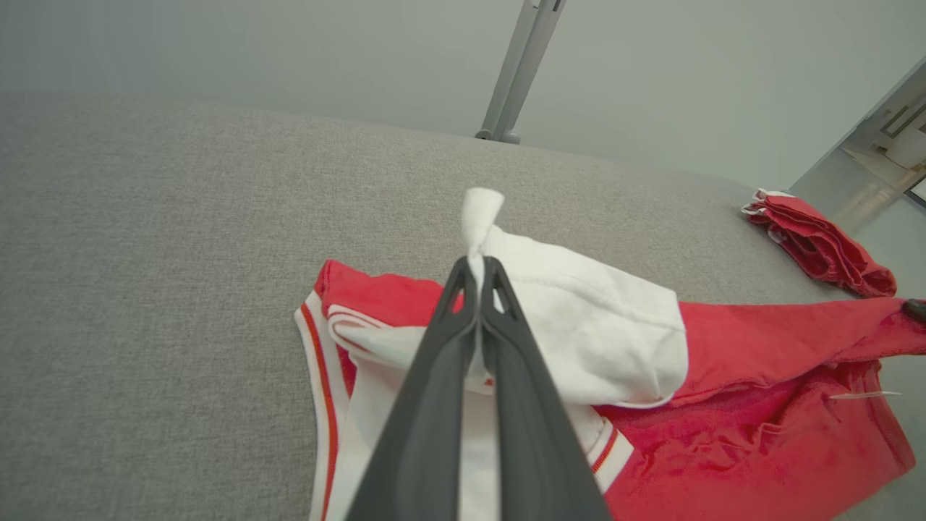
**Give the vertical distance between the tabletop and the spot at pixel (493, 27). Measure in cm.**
4.5cm

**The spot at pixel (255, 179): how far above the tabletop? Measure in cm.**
0.0cm

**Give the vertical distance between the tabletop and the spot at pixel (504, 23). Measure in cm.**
5.5cm

